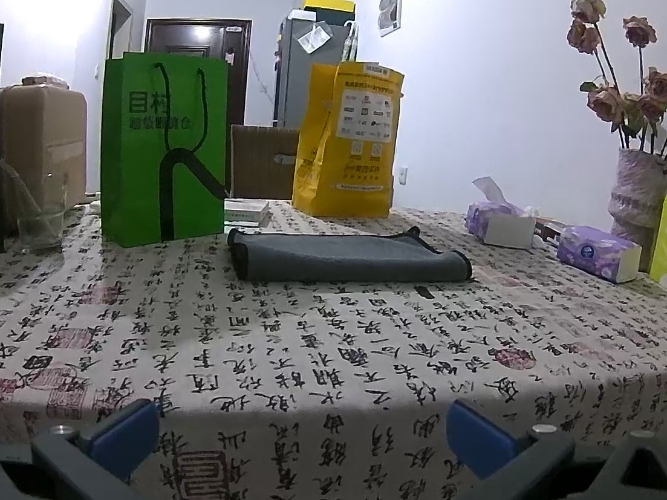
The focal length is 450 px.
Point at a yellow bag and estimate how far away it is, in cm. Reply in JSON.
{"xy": [344, 152], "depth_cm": 80.6}
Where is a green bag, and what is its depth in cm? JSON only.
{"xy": [163, 105], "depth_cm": 55.0}
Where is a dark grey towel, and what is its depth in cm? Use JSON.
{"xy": [268, 256], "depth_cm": 48.3}
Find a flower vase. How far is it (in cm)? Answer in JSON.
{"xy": [644, 176], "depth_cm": 66.3}
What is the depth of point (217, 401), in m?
0.274
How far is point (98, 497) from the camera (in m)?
0.066
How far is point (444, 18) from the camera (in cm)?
168.0
